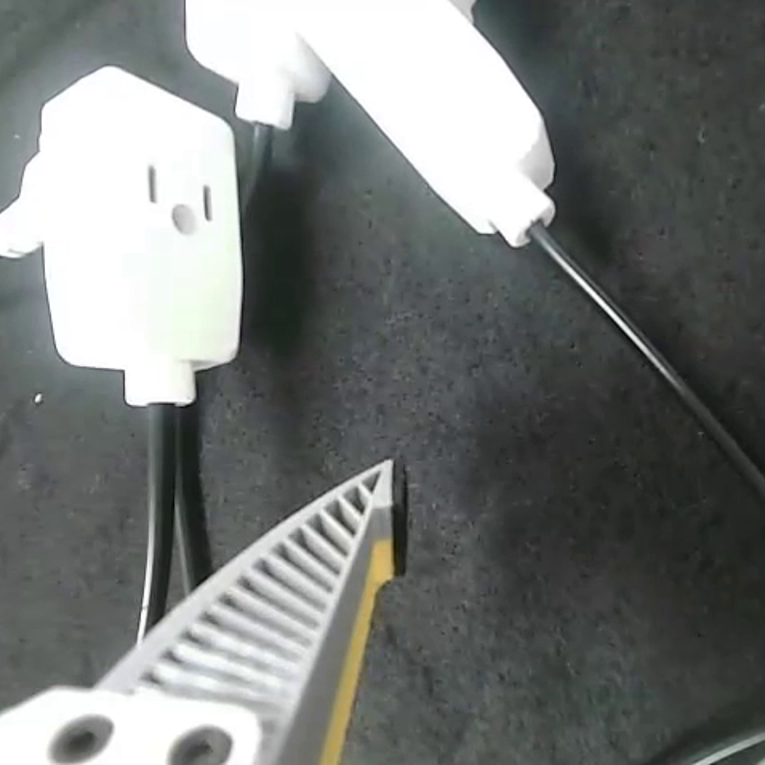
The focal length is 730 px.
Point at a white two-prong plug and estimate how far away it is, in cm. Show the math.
Location: (128, 189)
Edges: (75, 364), (198, 109)
Span in pixels = √((198 − 75)² + (364 − 109)²) = 283 px
Real span ≈ 5.2 cm
Depth = focal length × real span ÷ span in pixels = 730 × 5.2 ÷ 283 = 13.4 cm
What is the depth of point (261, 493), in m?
0.15
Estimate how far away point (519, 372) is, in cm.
13.7
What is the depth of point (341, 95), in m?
0.15
